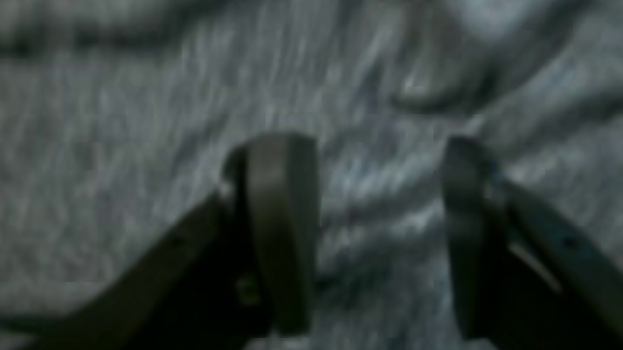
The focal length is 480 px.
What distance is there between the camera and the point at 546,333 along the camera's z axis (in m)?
0.07

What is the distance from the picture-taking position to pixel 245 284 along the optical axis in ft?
0.30

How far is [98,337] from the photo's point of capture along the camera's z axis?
0.208ft

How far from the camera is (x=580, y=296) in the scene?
0.201 feet

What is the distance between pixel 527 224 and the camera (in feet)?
0.25
